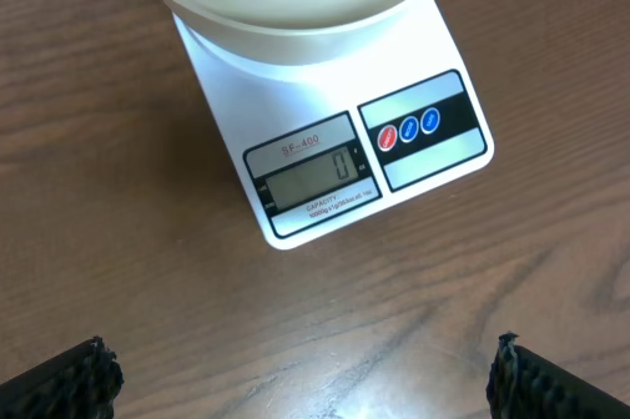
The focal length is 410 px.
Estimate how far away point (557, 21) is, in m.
0.27
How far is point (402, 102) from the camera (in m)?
0.24
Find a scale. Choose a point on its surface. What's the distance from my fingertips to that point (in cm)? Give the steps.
Where the fingertips would meet: at (301, 368), depth ≈ 9.5 cm
Scale: at (354, 130), depth ≈ 23.7 cm
Forward = object depth - fingertip depth = 23.7 - 9.5 = 14.2 cm
Right of the fingertips ≈ 3.0 cm
Down from the fingertips ≈ -8.9 cm
Total distance = √(forward² + right² + down²) = √(14.2² + 3.0² + (-8.9)²) = 17.0 cm
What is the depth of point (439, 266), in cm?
25.1
